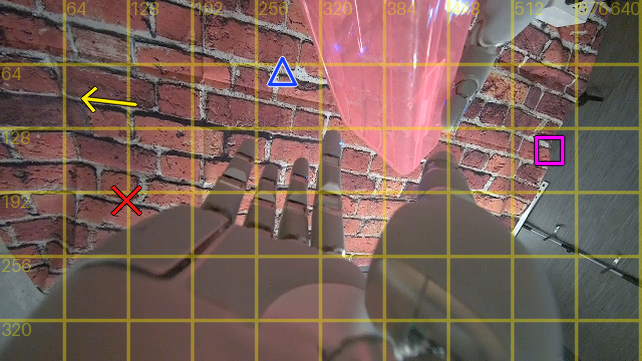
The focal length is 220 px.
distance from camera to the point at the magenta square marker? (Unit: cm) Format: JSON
{"estimate_cm": 77.5}

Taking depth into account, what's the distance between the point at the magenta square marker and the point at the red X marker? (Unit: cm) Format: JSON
{"estimate_cm": 127.9}

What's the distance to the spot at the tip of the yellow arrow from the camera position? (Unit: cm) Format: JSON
{"estimate_cm": 45.6}

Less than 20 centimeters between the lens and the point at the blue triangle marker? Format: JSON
{"estimate": false}

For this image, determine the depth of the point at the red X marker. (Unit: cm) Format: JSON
{"estimate_cm": 52.3}

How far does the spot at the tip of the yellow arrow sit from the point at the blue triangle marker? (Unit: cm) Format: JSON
{"estimate_cm": 40.7}

